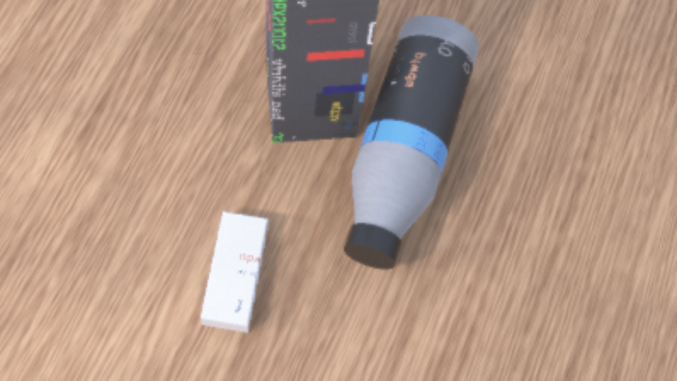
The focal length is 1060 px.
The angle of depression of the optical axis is 66 deg.
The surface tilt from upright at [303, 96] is 0 deg.
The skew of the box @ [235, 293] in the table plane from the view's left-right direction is 82 deg.
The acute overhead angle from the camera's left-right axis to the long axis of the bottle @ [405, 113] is 72 deg.
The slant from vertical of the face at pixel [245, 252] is 90 deg.
